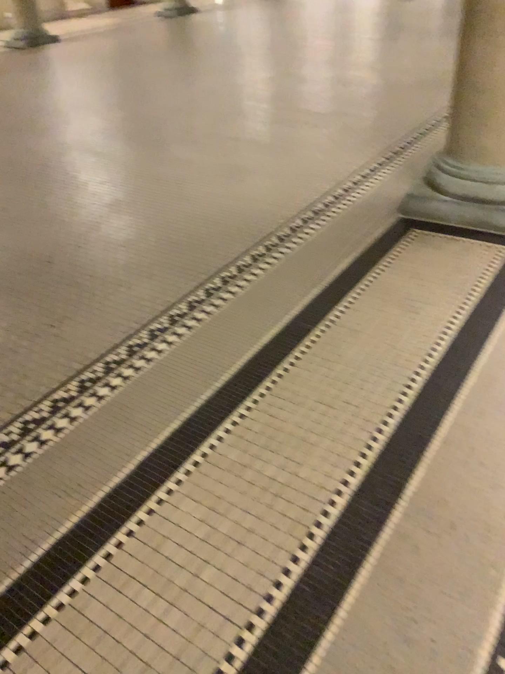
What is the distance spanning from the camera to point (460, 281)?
246cm

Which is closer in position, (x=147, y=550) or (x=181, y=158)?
(x=147, y=550)

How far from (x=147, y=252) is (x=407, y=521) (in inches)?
77.0

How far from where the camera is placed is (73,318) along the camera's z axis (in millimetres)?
2424

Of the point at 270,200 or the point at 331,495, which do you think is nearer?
the point at 331,495

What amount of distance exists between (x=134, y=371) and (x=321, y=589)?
108 centimetres

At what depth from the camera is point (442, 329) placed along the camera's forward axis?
7.11 feet

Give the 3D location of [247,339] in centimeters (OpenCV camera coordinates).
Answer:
(-2, 4, 220)

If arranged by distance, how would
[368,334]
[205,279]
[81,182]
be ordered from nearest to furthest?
[368,334] < [205,279] < [81,182]

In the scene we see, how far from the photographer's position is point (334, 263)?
8.76ft

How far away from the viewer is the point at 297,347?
84.4 inches

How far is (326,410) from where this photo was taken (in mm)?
1845

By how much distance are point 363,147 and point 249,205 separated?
126 cm

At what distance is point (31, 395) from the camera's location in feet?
6.56

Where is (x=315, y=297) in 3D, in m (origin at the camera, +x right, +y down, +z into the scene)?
(0.28, -0.14, 2.42)

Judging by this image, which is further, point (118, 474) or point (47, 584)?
point (118, 474)

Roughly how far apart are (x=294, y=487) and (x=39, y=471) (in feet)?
2.56

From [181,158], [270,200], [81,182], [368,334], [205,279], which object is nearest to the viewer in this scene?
[368,334]

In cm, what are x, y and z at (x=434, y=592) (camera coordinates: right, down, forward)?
(43, 61, 130)

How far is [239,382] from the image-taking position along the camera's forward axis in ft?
6.54

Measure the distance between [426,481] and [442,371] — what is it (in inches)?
20.3

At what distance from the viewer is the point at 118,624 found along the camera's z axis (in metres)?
1.29

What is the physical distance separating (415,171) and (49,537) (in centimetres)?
304
